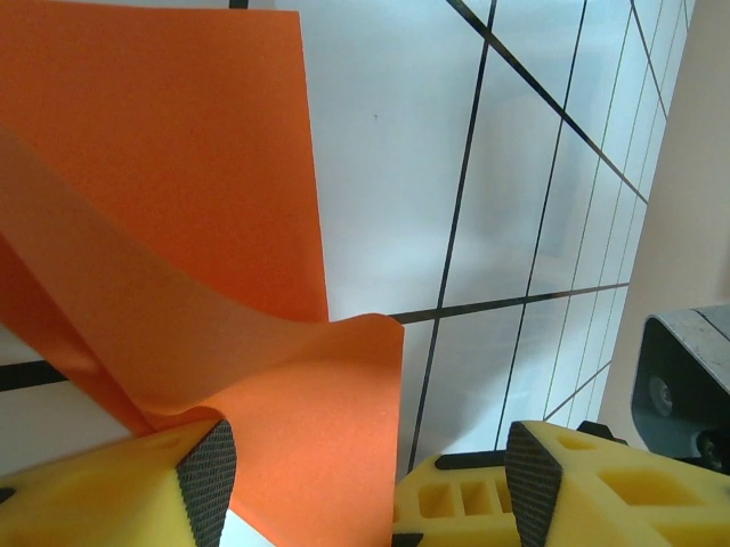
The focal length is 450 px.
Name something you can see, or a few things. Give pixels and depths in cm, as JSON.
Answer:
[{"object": "paper", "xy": [171, 205], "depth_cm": 7.9}]

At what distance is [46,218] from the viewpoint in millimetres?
66

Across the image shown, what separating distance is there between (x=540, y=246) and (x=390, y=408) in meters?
0.18

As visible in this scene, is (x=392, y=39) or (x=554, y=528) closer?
(x=554, y=528)

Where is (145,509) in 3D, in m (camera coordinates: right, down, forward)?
(-0.030, 0.032, 0.061)

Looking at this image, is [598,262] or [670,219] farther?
[670,219]

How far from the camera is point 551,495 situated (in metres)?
0.07

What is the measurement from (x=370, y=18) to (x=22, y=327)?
0.10 m

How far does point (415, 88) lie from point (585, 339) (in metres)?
0.35

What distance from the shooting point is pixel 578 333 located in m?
0.38

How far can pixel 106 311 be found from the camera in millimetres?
74

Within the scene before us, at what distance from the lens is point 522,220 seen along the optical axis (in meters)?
0.22

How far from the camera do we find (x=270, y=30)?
86 millimetres

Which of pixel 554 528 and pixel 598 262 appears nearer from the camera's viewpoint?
pixel 554 528

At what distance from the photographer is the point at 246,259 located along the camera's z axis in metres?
0.09

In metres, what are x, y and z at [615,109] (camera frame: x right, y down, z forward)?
(0.183, -0.121, 0.324)

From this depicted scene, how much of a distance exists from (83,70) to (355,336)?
0.07 meters

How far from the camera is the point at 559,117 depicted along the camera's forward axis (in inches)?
9.13
